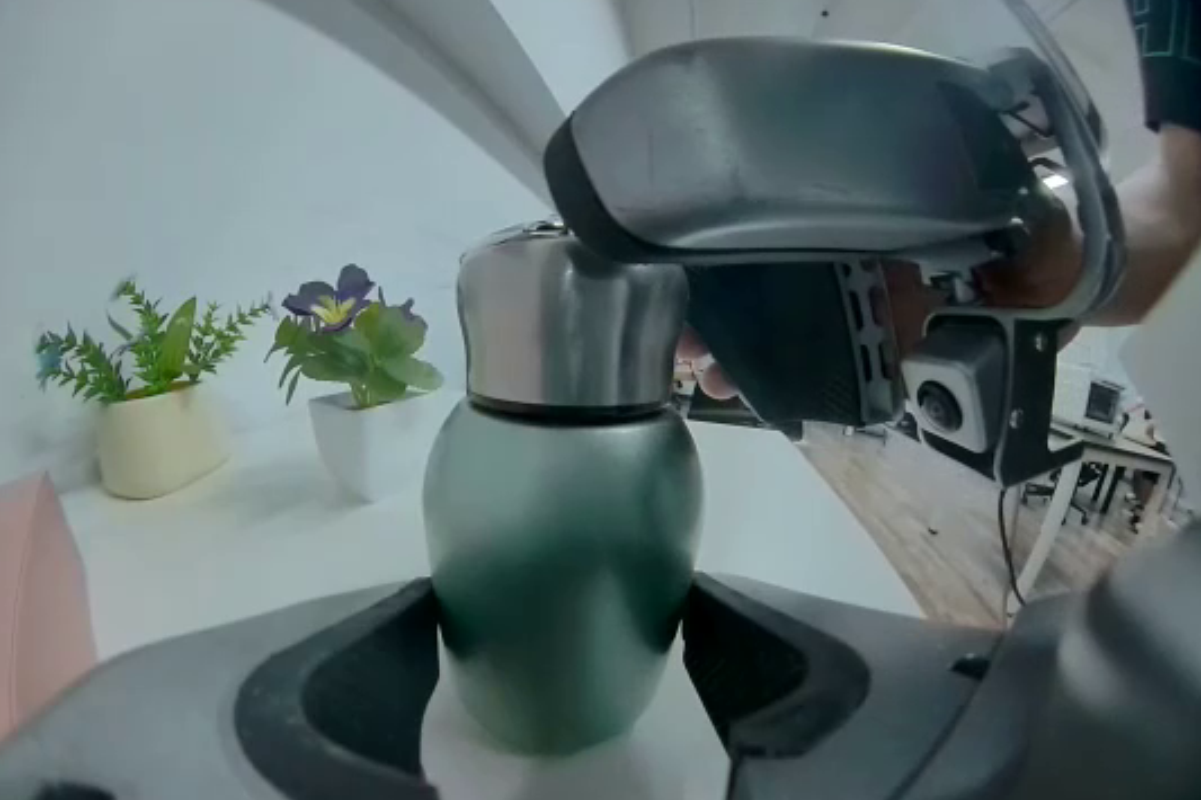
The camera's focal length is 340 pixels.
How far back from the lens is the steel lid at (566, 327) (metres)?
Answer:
The depth is 0.06 m.
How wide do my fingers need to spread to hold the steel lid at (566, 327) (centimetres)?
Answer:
My estimate is 3 cm.
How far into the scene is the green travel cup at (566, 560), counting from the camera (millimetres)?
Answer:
The depth is 57 mm.
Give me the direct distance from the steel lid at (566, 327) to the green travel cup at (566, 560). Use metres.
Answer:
0.04 m
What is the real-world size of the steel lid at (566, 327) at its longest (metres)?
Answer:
0.04 m or so.
